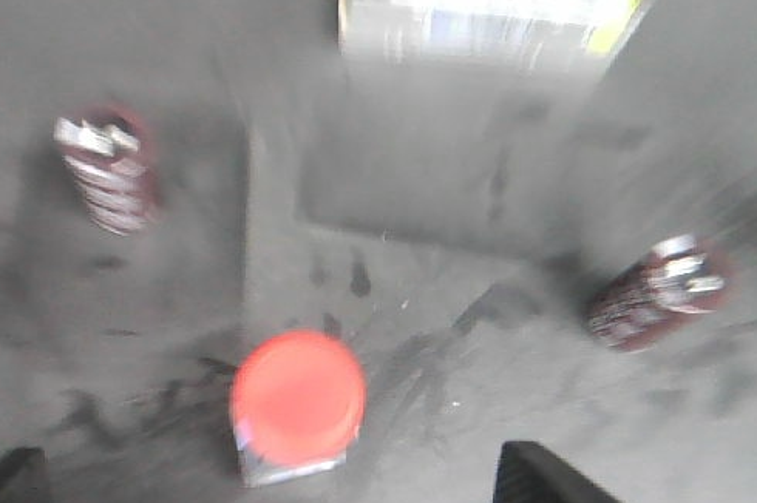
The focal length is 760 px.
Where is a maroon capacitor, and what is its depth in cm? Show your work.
Position in the image: (678, 284)
Edge pixels: (589, 330), (725, 256)
Apparent size = sqrt((725 - 589)^2 + (330 - 256)^2) = 155 px
Actual size ≈ 5.8 cm
Distance from the camera = focal length * actual size / apparent size = 760 * 5.8 / 155 = 28.4 cm
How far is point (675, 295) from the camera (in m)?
0.270
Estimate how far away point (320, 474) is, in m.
0.295
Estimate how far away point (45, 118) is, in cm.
34.3
